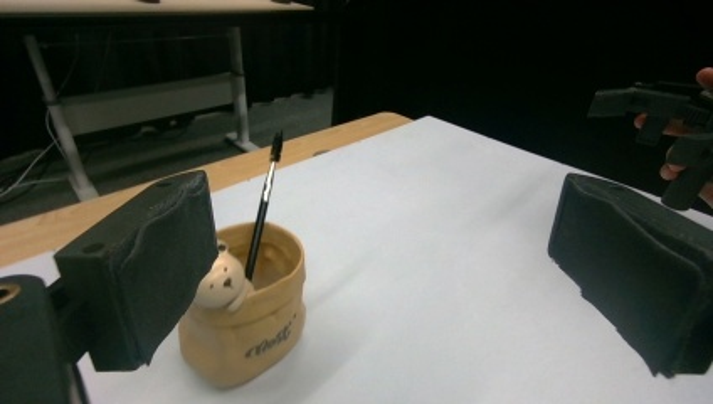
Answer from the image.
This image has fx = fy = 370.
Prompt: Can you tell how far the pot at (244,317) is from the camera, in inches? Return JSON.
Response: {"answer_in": 8}

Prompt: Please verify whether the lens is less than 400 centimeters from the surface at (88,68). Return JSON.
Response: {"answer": true}

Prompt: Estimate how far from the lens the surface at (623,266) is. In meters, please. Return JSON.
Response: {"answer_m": 0.07}

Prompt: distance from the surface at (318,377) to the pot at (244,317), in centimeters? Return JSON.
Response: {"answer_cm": 8}

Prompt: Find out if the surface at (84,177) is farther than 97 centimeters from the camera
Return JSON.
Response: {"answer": true}

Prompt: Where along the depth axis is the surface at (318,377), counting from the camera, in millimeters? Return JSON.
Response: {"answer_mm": 246}

